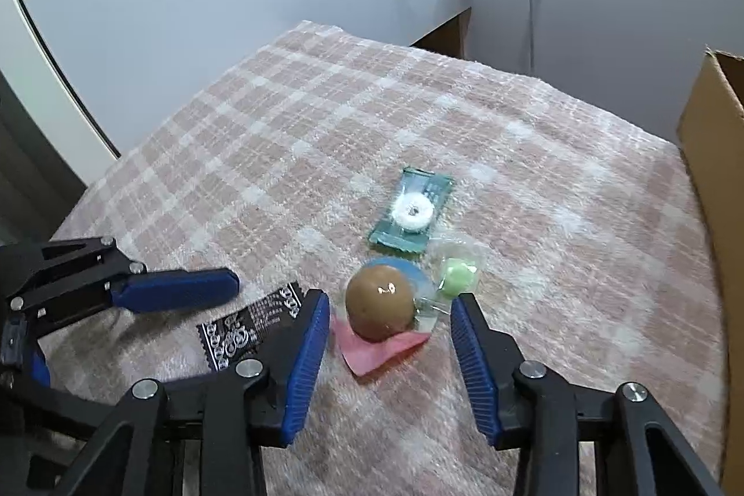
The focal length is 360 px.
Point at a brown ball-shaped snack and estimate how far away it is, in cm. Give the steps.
Pixel: (378, 295)
Edge pixels: (370, 266), (388, 337)
Size in the image = √((388 − 370)² + (337 − 266)²) = 73 px
Physical size ≈ 2.7 cm
Distance from the camera = focal length × physical size / size in the image = 360 × 2.7 / 73 = 13.3 cm
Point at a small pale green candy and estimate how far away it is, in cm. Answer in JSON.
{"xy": [459, 277], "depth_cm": 14.0}
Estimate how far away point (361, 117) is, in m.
0.211
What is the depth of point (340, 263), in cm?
15.5
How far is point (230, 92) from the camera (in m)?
0.262
